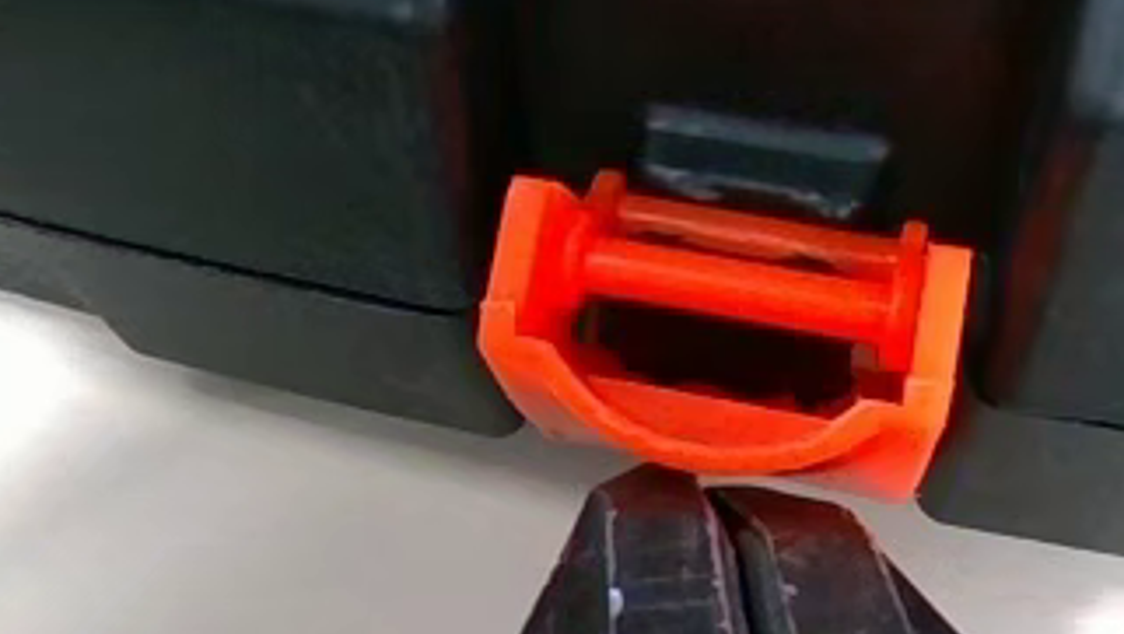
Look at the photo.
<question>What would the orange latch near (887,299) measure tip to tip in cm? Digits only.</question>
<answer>3</answer>
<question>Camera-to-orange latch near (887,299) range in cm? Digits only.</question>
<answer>8</answer>
